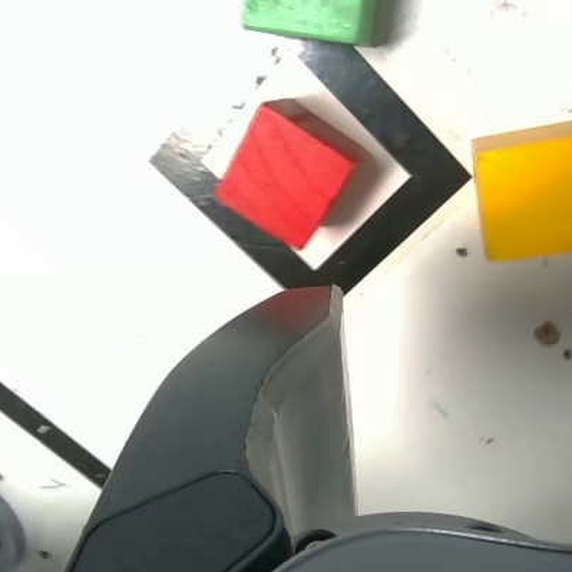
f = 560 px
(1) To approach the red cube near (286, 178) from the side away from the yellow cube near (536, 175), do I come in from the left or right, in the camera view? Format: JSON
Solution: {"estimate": "left"}
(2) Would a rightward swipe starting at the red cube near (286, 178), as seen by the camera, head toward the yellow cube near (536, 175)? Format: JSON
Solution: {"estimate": "yes"}
